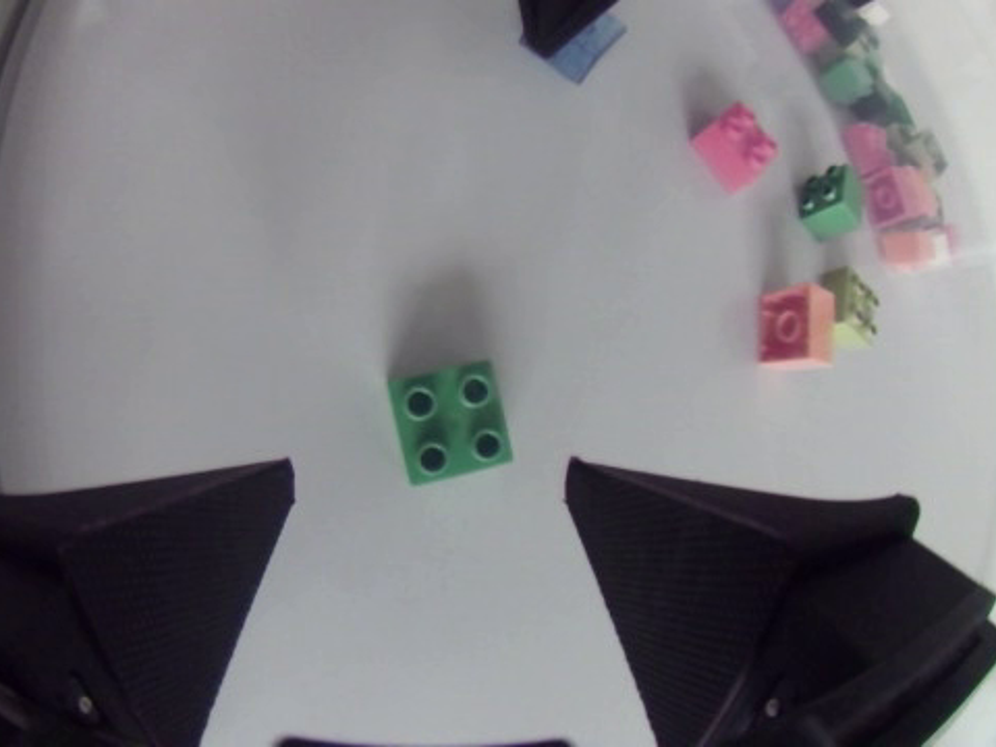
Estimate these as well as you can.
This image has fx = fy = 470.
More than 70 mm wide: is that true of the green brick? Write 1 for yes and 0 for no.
0
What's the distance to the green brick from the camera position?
135 mm
